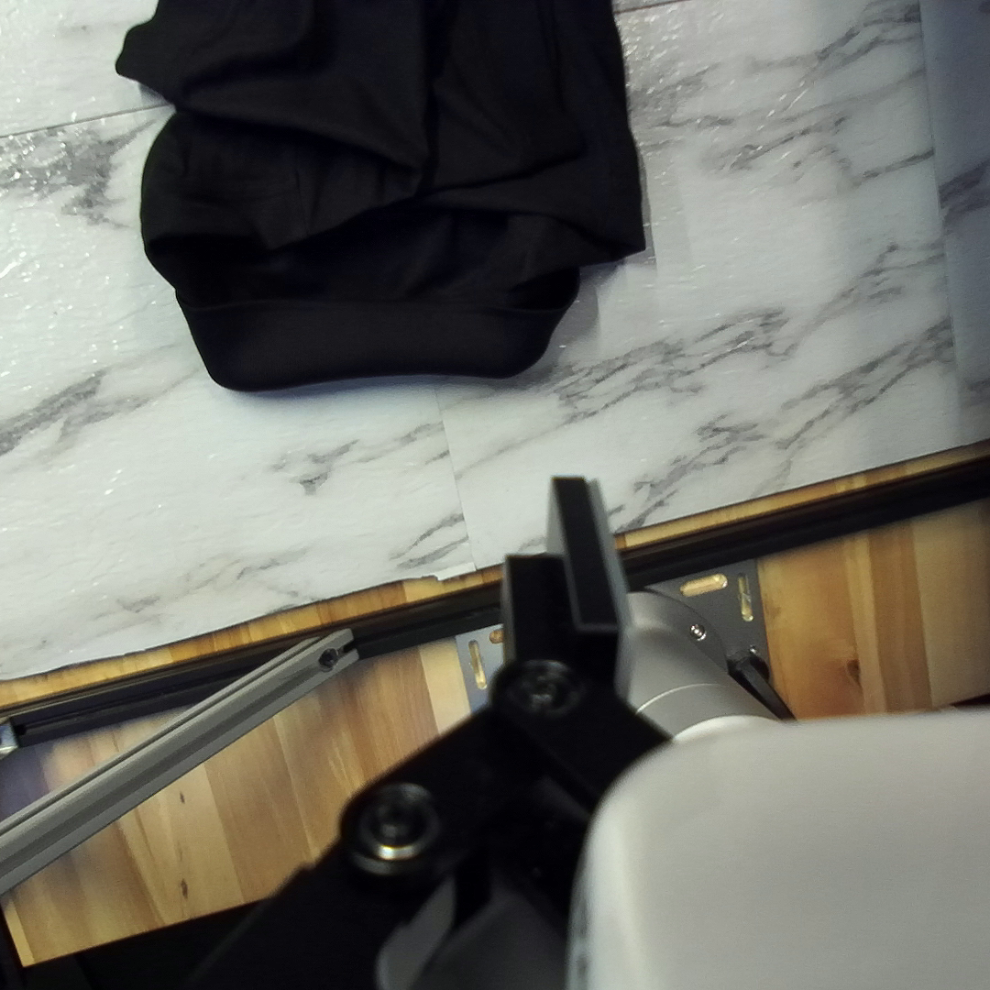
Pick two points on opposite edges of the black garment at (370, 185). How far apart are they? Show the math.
Physical size ≈ 25.1 cm
Edge pixels: (142, 198), (637, 171)
Apparent size = sqrt((637 - 142)^2 + (198 - 171)^2) = 496 px
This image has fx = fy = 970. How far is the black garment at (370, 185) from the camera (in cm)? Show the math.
Distance from the camera = focal length * physical size / apparent size = 970 * 25.1 / 496 = 49.1 cm
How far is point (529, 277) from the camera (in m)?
0.486
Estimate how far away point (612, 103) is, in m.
0.504
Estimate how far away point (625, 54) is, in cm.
51.2
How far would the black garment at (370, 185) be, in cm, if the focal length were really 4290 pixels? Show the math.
Distance from the camera = focal length * physical size / apparent size = 4290 * 25.1 / 496 = 217.1 cm
